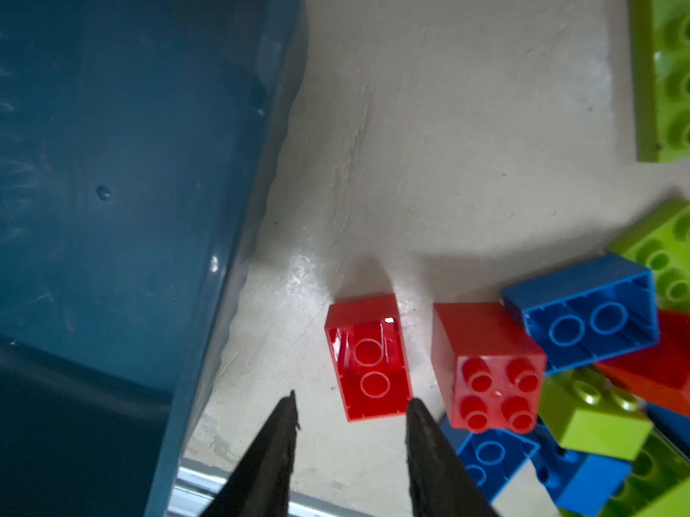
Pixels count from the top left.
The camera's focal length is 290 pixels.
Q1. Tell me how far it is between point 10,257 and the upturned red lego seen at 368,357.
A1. 17.8 cm.

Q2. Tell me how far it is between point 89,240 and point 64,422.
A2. 9.2 cm.

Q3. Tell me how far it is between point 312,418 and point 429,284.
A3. 9.6 cm.

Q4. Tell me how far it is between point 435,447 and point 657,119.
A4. 13.5 cm.

